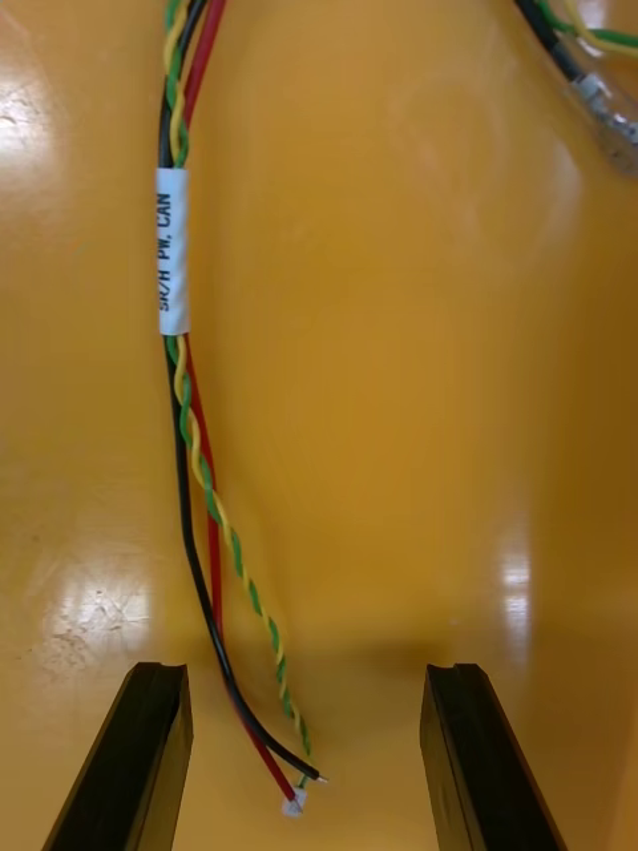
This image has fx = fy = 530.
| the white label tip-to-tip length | 1 in. |
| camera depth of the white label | 3 in. |
